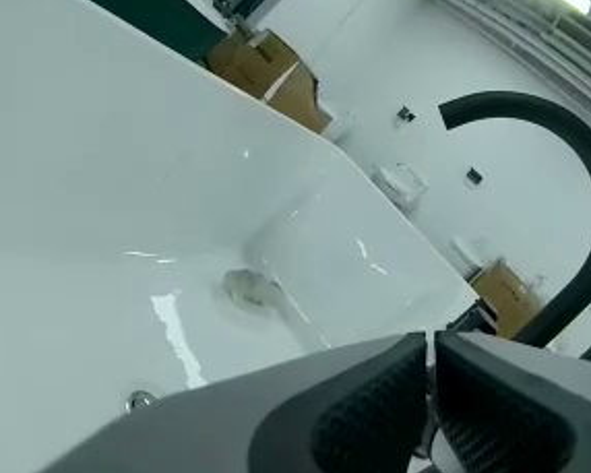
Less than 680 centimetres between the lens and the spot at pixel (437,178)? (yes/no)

yes

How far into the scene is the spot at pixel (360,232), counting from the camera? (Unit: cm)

around 103.4 centimetres

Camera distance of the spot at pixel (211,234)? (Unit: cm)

around 98.4 centimetres

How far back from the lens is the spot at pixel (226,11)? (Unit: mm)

around 2778 millimetres

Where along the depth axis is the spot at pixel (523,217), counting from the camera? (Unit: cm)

around 259.9 centimetres

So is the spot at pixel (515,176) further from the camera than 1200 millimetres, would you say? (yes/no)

yes

